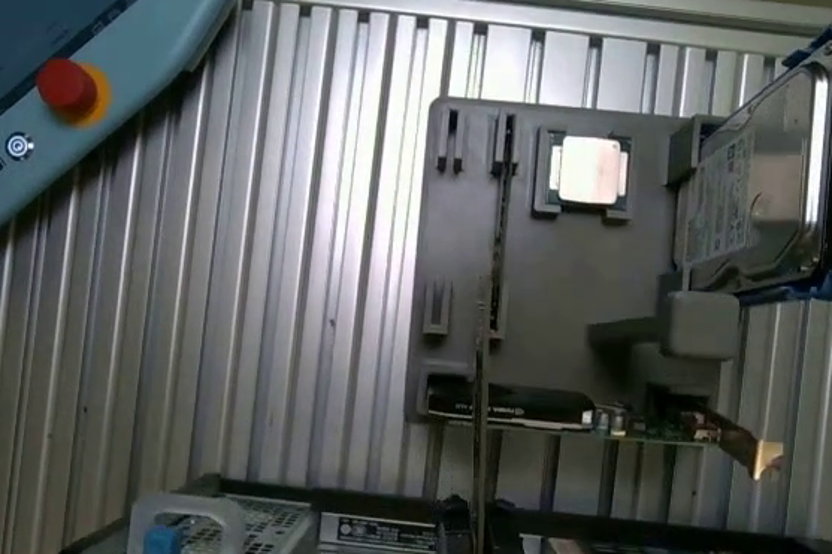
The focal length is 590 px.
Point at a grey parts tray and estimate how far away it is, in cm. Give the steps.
Position in the image: (583, 265)
Opposite edges: (416, 256), (657, 278)
Size in the image = sqrt((657 - 416)^2 + (278 - 256)^2) = 242 px
Physical size ≈ 15.8 cm
Depth = focal length * physical size / size in the image = 590 * 15.8 / 242 = 38.5 cm
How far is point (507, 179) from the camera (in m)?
0.377
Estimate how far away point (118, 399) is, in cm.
39.0
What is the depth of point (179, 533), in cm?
23.9
